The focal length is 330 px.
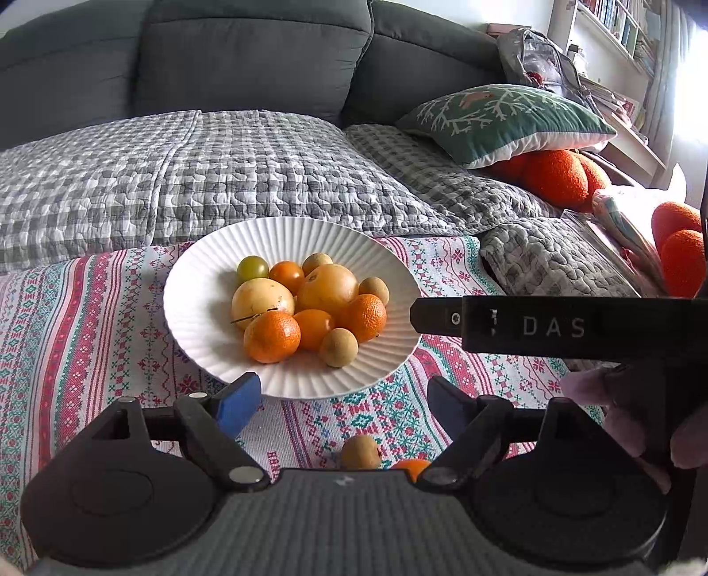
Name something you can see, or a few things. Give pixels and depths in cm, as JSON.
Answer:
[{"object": "white bowl", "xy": [204, 265], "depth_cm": 27.0}, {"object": "large smooth yellow-orange citrus", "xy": [327, 288], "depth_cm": 25.5}, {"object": "puffy grey-checked quilt", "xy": [221, 177], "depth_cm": 35.0}, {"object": "pale yellow round fruit", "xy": [261, 299], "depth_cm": 23.5}, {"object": "green-yellow tomato", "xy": [253, 268], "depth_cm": 26.8}, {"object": "woven cloth", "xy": [89, 319], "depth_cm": 23.1}]

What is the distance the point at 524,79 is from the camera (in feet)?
2.134

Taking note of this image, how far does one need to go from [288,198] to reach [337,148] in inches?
8.65

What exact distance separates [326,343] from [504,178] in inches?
19.36

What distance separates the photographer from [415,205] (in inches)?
16.01

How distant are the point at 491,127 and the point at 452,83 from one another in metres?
0.455

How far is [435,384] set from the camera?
0.130m

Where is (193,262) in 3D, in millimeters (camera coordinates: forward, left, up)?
(264, 131, 36)

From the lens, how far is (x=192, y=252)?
0.268 metres

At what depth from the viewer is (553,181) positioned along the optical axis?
1.597ft

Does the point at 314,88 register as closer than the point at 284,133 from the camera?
No

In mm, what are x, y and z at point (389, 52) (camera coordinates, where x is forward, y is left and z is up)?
(690, -120, 670)

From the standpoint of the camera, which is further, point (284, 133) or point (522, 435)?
point (284, 133)

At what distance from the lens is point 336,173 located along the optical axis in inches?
16.06

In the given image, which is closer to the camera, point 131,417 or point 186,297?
point 131,417

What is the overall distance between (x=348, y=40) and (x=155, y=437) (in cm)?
89.4

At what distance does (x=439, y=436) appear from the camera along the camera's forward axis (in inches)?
8.69

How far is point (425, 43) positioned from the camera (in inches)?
27.52
